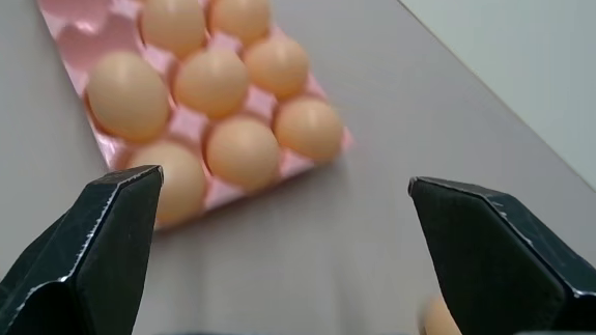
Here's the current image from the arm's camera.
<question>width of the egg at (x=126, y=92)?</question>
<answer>Approx. 4.6 cm.</answer>
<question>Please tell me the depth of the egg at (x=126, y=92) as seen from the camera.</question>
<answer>Approx. 20.5 cm.</answer>
